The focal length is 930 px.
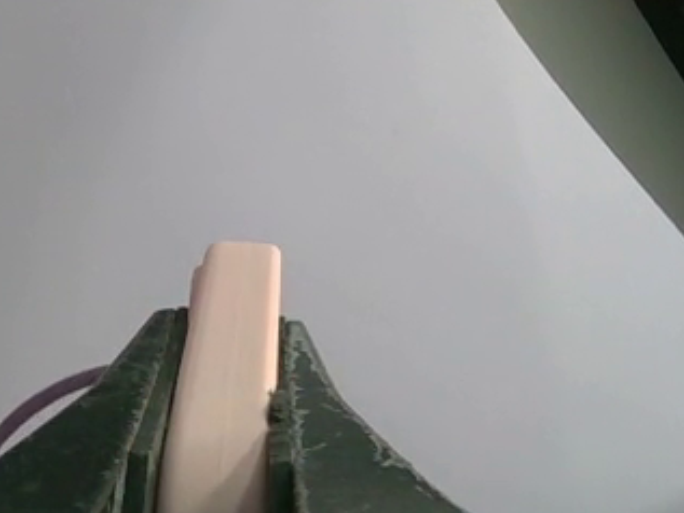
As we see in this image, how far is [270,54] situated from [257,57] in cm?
1.2

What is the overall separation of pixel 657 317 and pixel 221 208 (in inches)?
16.99

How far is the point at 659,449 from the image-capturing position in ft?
2.975

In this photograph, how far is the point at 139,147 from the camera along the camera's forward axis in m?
0.774

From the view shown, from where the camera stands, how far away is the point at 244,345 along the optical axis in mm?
121

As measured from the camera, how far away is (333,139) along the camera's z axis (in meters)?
0.825

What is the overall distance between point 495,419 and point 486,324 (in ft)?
0.279

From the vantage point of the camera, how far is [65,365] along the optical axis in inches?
29.64

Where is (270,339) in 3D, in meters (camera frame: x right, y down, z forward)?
(-0.010, 0.011, 0.123)

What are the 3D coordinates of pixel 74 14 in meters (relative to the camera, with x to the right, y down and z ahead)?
(-0.228, -0.206, 0.760)

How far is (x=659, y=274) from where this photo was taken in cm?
91.5

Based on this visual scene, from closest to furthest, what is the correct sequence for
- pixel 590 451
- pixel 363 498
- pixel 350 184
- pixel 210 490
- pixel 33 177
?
pixel 363 498 < pixel 210 490 < pixel 33 177 < pixel 350 184 < pixel 590 451

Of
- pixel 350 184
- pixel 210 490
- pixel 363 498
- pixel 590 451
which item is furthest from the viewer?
pixel 590 451

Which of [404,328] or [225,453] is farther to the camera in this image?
[404,328]

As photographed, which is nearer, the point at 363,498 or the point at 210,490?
the point at 363,498

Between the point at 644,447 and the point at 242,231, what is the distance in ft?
1.409

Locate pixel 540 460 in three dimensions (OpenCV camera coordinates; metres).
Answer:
(0.177, 0.183, 0.872)

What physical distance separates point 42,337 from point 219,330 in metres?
0.668

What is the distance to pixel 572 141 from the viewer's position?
2.934ft

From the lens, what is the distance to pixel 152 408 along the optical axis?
10.5 cm

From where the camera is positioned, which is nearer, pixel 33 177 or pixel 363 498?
pixel 363 498

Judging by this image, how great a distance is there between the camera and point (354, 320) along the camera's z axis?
2.710 feet
